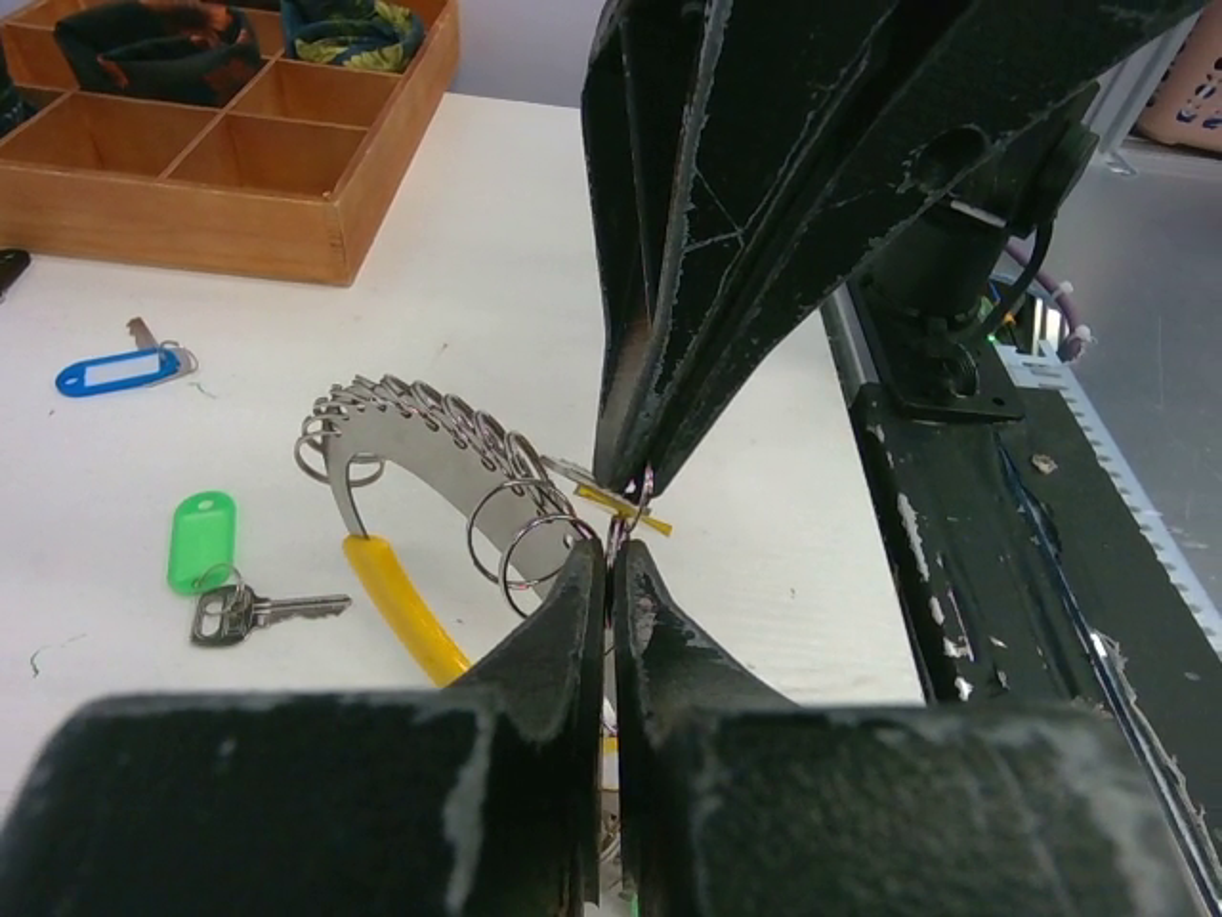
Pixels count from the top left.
Suppose the image is rotated 180 degrees. Which of the green-tagged key at pixel (201, 545) or the blue-tagged key at pixel (115, 367) would end up nearer the top edge?
(a) the blue-tagged key (b) the green-tagged key

b

If the image were rotated 180 degrees, which side would the blue-tagged key at pixel (115, 367) be on, right or left?
(a) left (b) right

b

In a NumPy image array indexed as img[row, col] with row 0 at the top, is the row index of the green-tagged key at pixel (201, 545) smaller than that of the blue-tagged key at pixel (115, 367)?
(a) no (b) yes

a

